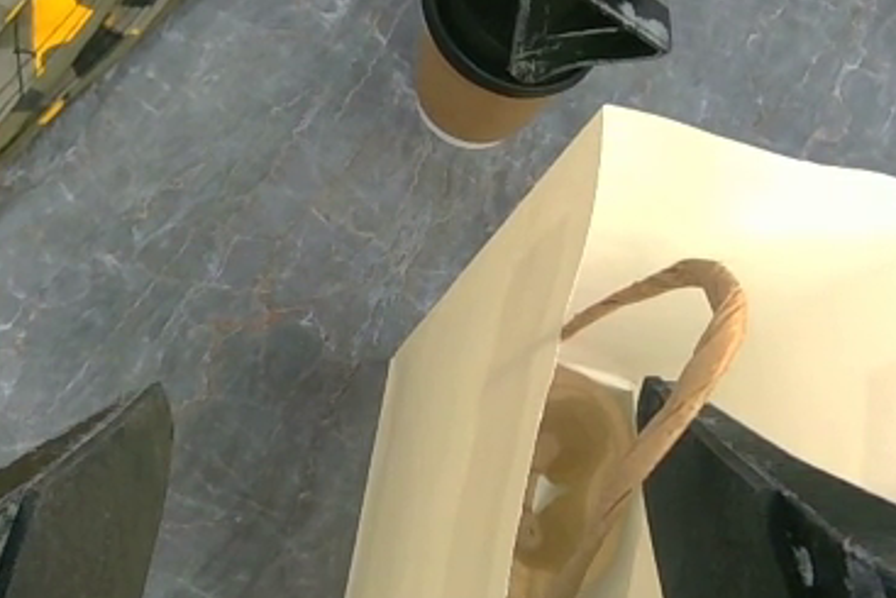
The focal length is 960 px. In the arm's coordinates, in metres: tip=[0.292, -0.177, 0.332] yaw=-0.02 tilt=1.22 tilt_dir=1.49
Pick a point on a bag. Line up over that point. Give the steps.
Bag: at (863, 367)
Where the gripper would land: (293, 549)
Error right in the picture ≈ 0.144 m
Error up in the picture ≈ 0.034 m
Picture right, in the arm's axes = (cos(yaw), sin(yaw)) = (cos(-0.02), sin(-0.02)) = (1.000, -0.020)
Picture up, in the arm's axes = (-sin(yaw), cos(yaw)) = (0.020, 1.000)
Move = error right × picture right + error up × picture up = 0.144 × (1.000, -0.020) + 0.034 × (0.020, 1.000) = (0.145, 0.031) m
Goal = tip + move = (0.292, -0.177) + (0.145, 0.031) = (0.437, -0.146) m
Distance to move = √(0.145² + 0.031²) = 0.148 m
Already lined up (within 0.02 m)? 0.148 ≥ 0.02, so no
